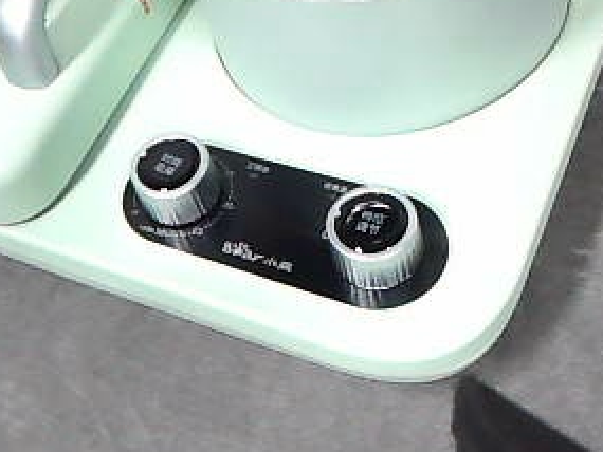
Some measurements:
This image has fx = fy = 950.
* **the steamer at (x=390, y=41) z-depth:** 34.6 centimetres
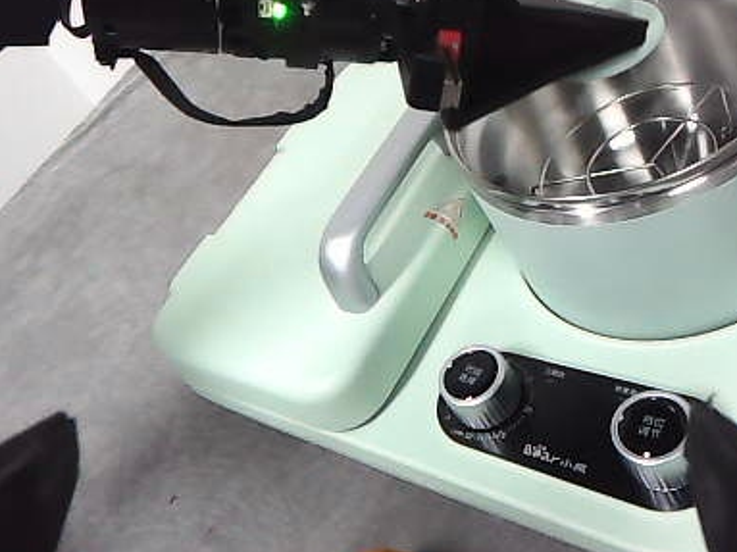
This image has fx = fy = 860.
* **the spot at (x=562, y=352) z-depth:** 40.6 centimetres
